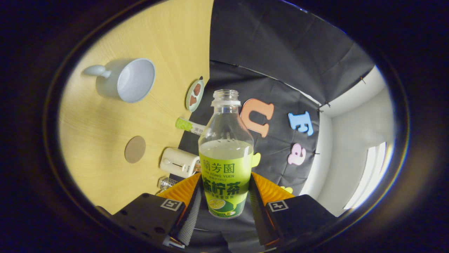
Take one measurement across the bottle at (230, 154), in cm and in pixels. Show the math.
Real span ≈ 6.0 cm
Edges: (199, 154), (253, 154)
Span in pixels = 253 − 199 = 54 px
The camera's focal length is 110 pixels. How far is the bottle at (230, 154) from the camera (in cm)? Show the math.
Distance from the camera = focal length × real span ÷ span in pixels = 110 × 6.0 ÷ 54 = 12.2 cm
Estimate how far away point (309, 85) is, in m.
0.841
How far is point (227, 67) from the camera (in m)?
0.856
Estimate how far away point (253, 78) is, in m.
0.879
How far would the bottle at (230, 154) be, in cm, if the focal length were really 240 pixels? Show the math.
Distance from the camera = focal length × real span ÷ span in pixels = 240 × 6.0 ÷ 54 = 26.7 cm
